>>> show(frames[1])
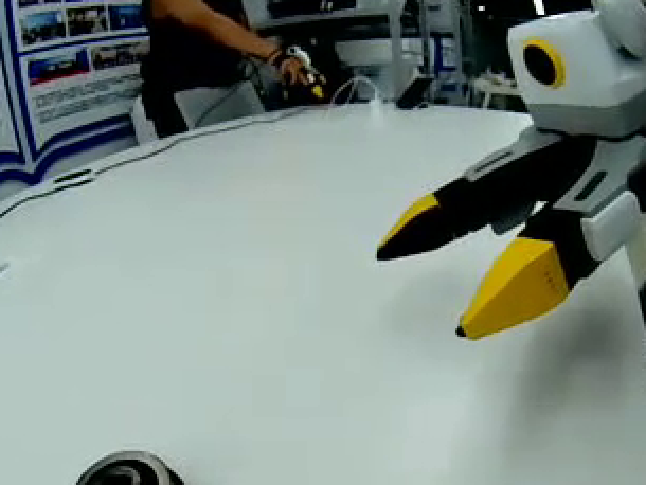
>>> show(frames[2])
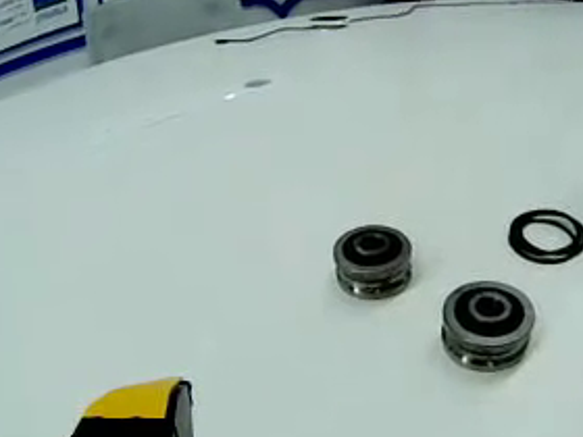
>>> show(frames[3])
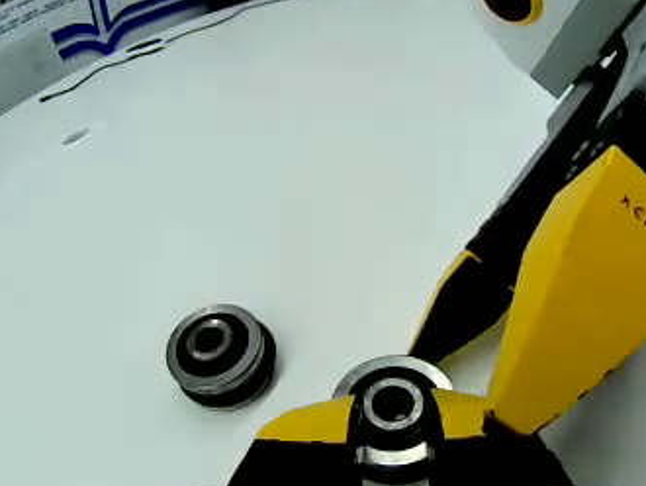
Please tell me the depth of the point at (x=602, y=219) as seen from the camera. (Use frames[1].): 0.159 m
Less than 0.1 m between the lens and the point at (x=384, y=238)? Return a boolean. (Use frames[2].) false
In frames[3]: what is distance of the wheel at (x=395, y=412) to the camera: 0.128 m
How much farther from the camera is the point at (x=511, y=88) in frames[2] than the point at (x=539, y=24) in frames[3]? 0.345 m
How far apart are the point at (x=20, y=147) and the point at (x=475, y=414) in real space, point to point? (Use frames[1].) 2.437 m
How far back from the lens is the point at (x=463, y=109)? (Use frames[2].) 0.426 m
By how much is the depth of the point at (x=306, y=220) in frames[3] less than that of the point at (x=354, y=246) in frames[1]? 0.126 m
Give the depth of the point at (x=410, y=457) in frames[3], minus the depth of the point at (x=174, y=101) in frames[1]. -1.359 m
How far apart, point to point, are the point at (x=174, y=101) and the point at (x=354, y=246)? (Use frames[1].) 1.332 m
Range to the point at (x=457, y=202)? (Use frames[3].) 0.227 m
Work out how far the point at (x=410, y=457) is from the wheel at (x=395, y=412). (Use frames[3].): 0.018 m
